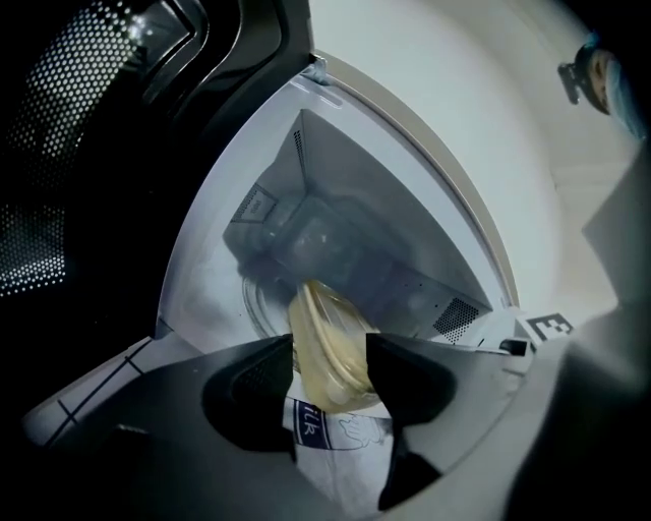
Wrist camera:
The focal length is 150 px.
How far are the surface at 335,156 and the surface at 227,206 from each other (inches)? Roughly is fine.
4 inches
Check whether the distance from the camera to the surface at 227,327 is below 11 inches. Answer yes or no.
yes
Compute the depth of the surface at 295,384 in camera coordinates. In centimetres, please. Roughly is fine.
13 centimetres
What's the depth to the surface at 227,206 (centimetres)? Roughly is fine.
9 centimetres
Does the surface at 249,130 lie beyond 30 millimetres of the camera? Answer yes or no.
yes
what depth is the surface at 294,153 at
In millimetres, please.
120 millimetres
